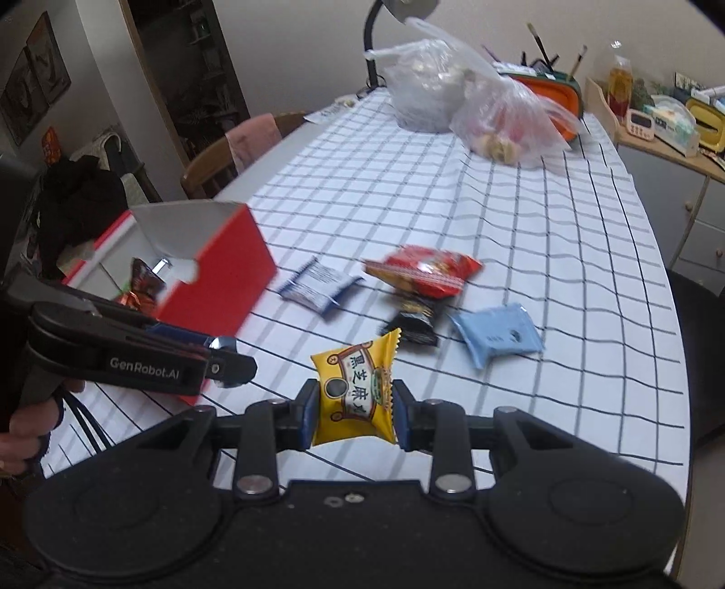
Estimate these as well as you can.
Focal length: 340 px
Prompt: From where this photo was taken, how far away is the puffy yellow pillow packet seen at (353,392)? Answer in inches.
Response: 5.5 in.

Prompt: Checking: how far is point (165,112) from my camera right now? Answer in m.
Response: 1.670 m.

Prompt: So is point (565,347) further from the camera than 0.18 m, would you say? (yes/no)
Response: Yes.

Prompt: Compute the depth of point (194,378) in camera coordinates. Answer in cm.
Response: 13.3 cm.

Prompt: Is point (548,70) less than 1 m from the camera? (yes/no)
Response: Yes.

